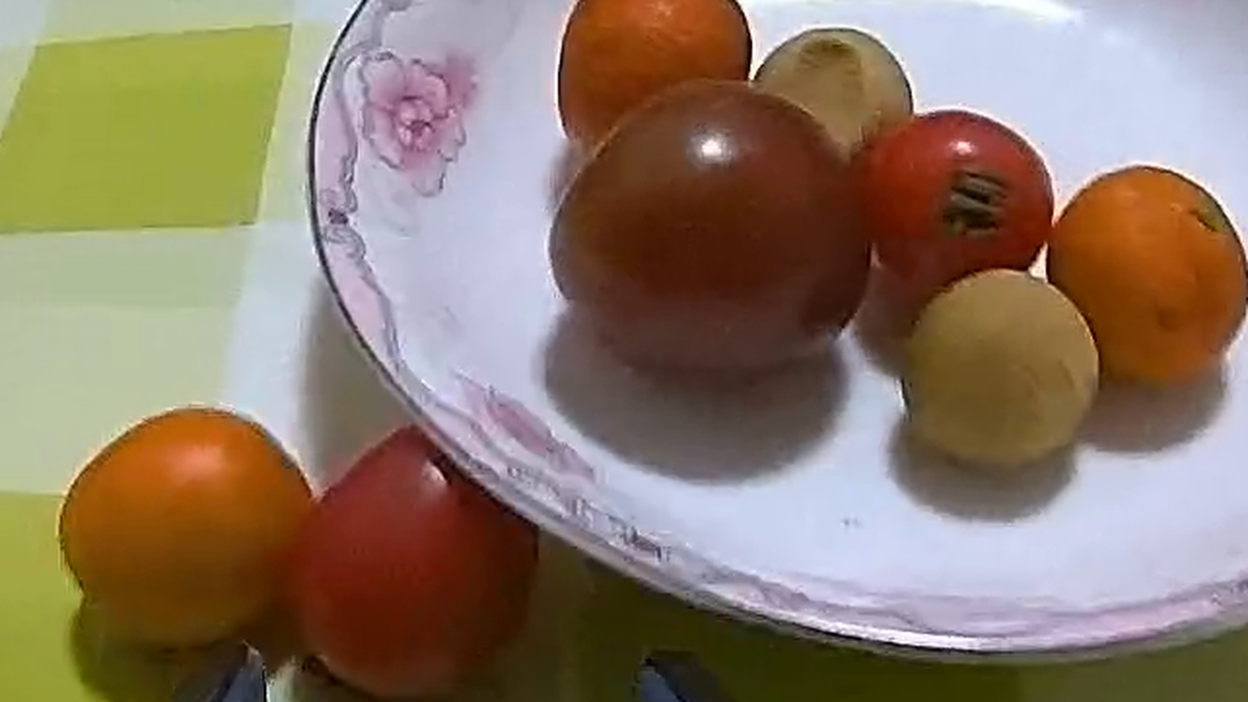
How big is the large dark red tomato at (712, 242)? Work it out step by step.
Actual span ≈ 4.0 cm
Endpoints: (606, 349), (825, 130)
Span in the image = sqrt((825 - 606)^2 + (349 - 130)^2) = 310 px
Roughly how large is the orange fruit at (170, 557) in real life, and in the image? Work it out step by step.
Actual span ≈ 3.3 cm
Endpoints: (142, 648), (218, 409)
Span in the image = sqrt((218 - 142)^2 + (648 - 409)^2) = 251 px
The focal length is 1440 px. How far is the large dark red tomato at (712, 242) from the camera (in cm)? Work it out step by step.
Distance = focal length * actual span / span in the image = 1440 * 4.0 / 310 = 18.6 cm
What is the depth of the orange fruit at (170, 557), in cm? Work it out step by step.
Distance = focal length * actual span / span in the image = 1440 * 3.3 / 251 = 18.9 cm
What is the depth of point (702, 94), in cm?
18.8
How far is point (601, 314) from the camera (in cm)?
18.4
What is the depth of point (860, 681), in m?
0.17
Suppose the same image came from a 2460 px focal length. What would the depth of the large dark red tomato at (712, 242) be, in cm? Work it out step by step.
Distance = focal length * actual span / span in the image = 2460 * 4.0 / 310 = 31.7 cm
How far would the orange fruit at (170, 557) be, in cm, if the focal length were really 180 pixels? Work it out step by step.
Distance = focal length * actual span / span in the image = 180 * 3.3 / 251 = 2.4 cm
